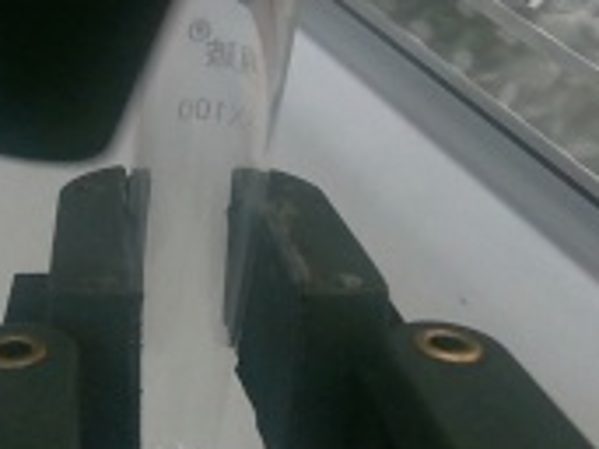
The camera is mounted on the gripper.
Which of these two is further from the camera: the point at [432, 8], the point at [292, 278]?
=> the point at [432, 8]
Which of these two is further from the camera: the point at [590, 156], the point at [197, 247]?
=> the point at [590, 156]
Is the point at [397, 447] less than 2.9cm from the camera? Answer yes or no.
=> no
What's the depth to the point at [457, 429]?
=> approx. 6.6cm
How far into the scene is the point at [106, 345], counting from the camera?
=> approx. 7.6cm
